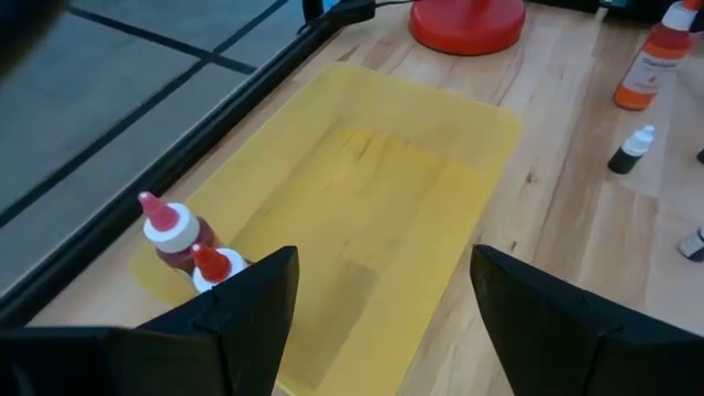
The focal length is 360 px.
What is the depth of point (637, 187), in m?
0.313
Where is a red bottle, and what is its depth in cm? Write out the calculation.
Location: (177, 230)
Edge pixels: (155, 244), (189, 209)
Apparent size = √((189 − 155)² + (244 − 209)²) = 49 px
Actual size ≈ 2.6 cm
Depth = focal length × actual size ÷ apparent size = 360 × 2.6 ÷ 49 = 19.1 cm
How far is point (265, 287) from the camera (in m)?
0.079
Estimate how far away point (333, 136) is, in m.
0.372
